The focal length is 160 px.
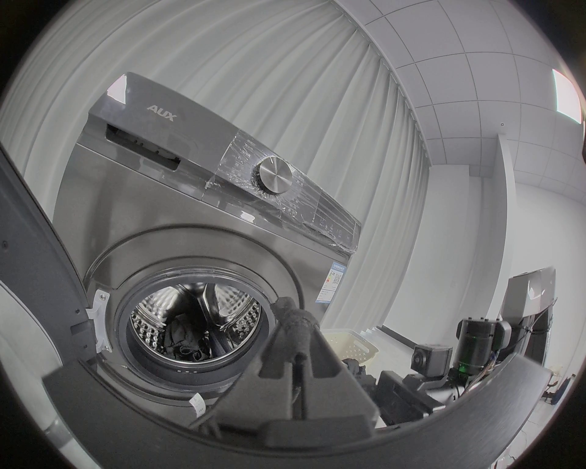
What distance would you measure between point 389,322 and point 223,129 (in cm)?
278.5

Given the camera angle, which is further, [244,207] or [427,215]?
[427,215]

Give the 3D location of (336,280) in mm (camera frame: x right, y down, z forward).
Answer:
(118, 123, 406)

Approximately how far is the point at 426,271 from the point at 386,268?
3.273 ft

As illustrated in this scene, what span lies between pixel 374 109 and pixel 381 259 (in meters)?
1.38

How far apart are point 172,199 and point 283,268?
0.22 meters

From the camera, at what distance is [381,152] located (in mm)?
1166

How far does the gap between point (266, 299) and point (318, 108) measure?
0.99 metres

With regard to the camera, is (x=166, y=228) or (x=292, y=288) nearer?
(x=166, y=228)

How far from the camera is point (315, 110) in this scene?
754 mm

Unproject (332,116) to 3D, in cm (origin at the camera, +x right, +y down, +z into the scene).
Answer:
(23.7, -70.6, 80.3)

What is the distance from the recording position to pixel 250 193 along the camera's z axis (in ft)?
0.74

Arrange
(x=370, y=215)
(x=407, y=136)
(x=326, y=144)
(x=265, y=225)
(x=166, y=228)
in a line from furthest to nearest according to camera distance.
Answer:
(x=407, y=136), (x=370, y=215), (x=326, y=144), (x=265, y=225), (x=166, y=228)

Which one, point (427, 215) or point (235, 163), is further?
point (427, 215)

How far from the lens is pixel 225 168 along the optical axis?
20.0cm

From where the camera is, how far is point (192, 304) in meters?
0.48

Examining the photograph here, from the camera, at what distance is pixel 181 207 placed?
185mm

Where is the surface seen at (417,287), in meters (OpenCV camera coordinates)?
(1.816, 0.779, 1.885)

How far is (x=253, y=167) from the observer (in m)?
0.23

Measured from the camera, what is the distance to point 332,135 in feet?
2.71

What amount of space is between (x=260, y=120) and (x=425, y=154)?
120.42 inches

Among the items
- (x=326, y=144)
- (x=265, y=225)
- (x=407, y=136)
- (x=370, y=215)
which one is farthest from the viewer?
(x=407, y=136)

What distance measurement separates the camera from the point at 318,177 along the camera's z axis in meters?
0.82
